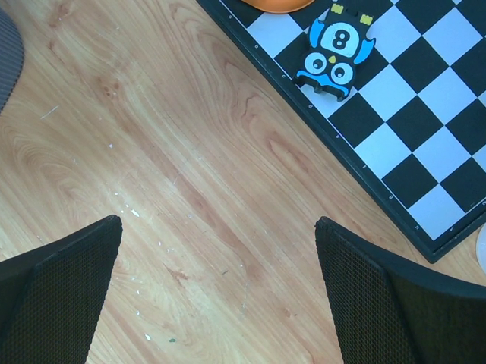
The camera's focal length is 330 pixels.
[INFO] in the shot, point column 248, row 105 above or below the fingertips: Above
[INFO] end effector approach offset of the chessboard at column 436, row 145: 5 in
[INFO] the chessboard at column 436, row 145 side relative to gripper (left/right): Right
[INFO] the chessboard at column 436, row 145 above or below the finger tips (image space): Above
